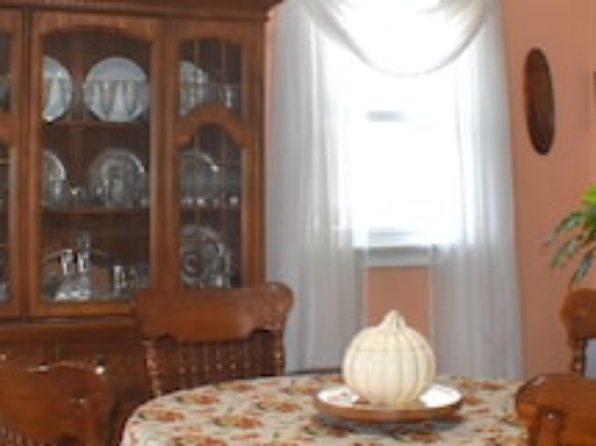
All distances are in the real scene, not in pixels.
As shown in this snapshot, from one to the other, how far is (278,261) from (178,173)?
0.61 m

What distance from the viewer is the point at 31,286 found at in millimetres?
3647

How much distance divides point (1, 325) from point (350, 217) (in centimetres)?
148

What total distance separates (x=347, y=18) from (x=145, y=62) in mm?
946

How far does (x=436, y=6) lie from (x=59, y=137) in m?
1.71

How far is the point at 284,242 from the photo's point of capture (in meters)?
4.26

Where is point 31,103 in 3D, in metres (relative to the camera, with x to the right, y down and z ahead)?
(-0.88, -0.40, 3.65)

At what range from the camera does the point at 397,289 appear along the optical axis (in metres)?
4.63

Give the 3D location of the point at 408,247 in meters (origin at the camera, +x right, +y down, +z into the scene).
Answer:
(0.47, 0.10, 4.62)

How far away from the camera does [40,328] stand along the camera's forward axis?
3607 millimetres

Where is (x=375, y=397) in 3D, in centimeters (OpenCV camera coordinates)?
(15, 35, 218)

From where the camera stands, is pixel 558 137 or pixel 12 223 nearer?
pixel 12 223

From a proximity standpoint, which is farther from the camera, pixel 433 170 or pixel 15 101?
pixel 433 170

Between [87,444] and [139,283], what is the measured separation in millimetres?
2057

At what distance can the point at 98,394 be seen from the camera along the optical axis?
1.81 m

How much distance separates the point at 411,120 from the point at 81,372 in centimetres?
304

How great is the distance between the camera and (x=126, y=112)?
3837 mm

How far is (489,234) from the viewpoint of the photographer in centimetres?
465

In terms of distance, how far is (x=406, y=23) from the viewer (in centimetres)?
446

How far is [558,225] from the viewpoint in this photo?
483 cm

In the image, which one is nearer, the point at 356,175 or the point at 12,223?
the point at 12,223
